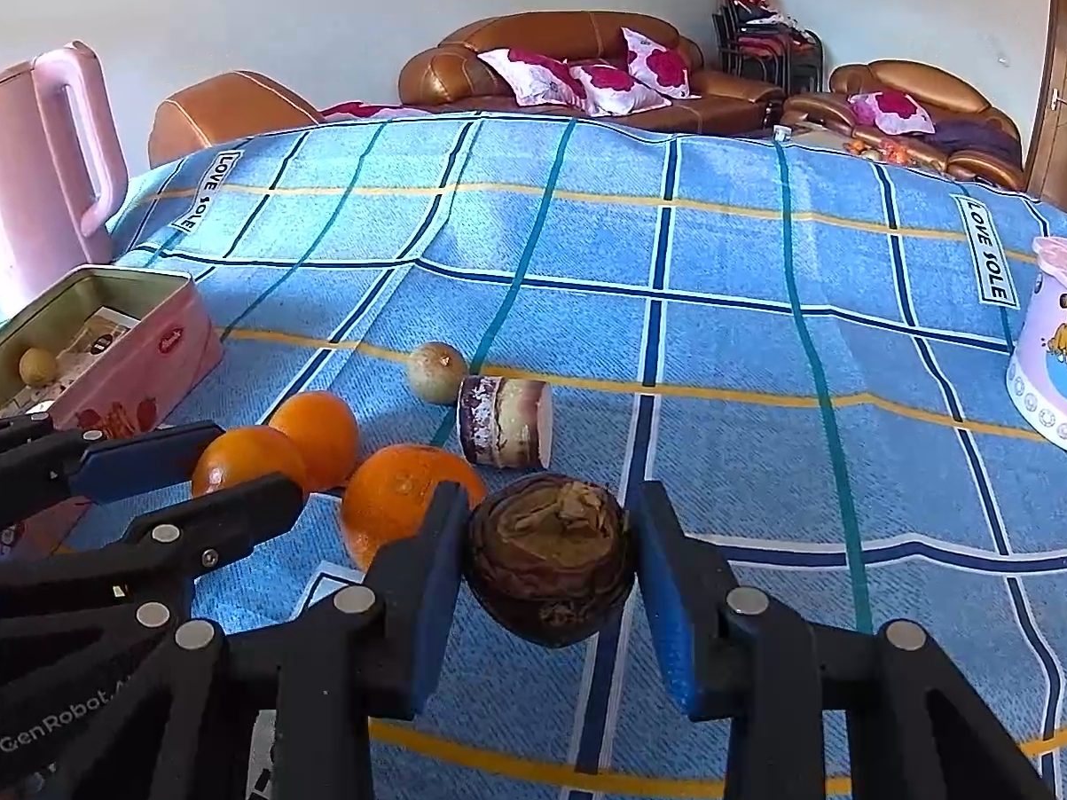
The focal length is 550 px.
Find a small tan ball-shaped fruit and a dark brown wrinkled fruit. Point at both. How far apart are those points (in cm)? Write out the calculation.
Small tan ball-shaped fruit: pixel (437, 365), depth: about 21.8 cm
Dark brown wrinkled fruit: pixel (550, 550), depth: about 10.0 cm
Difference in the image plane: about 5.5 cm
Depth difference = 21.8 - 10.0 = 11.8 cm
Straight-line distance = sqrt(difference in the image plane^2 + depth difference^2) = sqrt(5.5^2 + 11.8^2) = 13.0 cm
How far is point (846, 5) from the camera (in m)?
2.876
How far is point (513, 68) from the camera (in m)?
2.107
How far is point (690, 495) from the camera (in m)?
0.182
